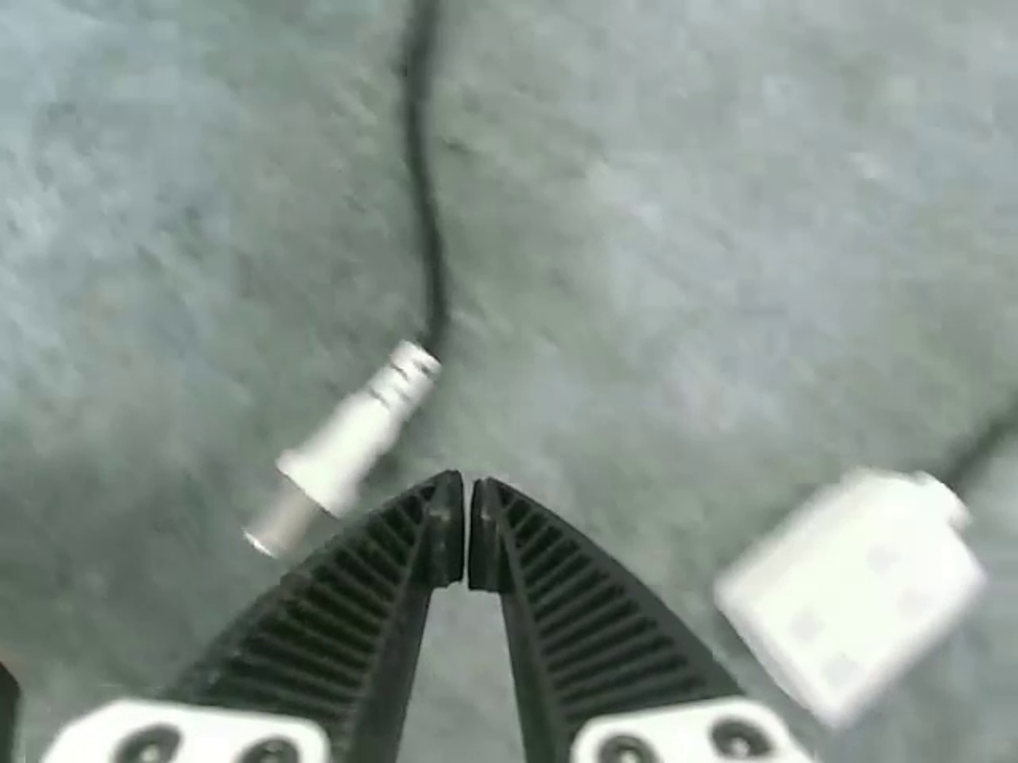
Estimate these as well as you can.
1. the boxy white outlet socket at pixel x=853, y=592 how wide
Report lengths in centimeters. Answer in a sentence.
Edge to edge, the boxy white outlet socket at pixel x=853, y=592 spans 6.1 centimeters.
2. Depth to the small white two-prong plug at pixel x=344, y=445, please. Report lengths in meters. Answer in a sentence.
In this image, the depth of the small white two-prong plug at pixel x=344, y=445 is roughly 0.168 meters.
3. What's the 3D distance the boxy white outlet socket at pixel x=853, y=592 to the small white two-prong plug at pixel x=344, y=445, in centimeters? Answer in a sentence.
The distance of the boxy white outlet socket at pixel x=853, y=592 from the small white two-prong plug at pixel x=344, y=445 is about 11.8 centimeters.
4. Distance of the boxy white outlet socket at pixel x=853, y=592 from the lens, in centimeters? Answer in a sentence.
Relative to the camera, the boxy white outlet socket at pixel x=853, y=592 sits at a depth of 15.8 centimeters.
